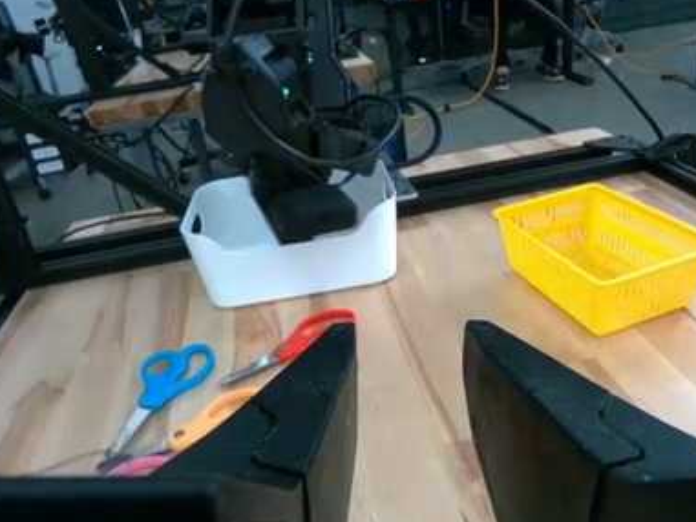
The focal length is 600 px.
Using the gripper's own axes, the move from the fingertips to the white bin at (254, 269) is 109 millimeters to the left, 145 millimeters down and 396 millimeters forward.
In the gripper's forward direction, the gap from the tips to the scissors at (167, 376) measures 303 millimeters.
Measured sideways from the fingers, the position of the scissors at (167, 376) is 165 millimeters to the left.
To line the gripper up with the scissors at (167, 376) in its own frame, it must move 198 millimeters down.
